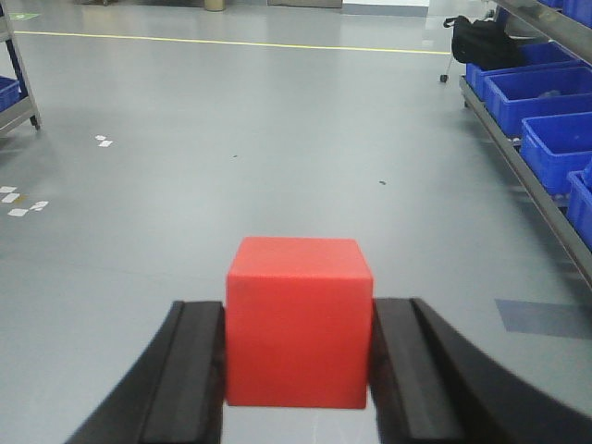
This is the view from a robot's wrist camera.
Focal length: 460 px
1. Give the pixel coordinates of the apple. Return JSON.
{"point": null}
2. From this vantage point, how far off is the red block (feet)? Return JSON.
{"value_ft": 0.4}
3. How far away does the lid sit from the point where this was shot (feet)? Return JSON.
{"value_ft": null}
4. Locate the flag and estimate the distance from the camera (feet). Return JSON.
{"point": null, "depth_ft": null}
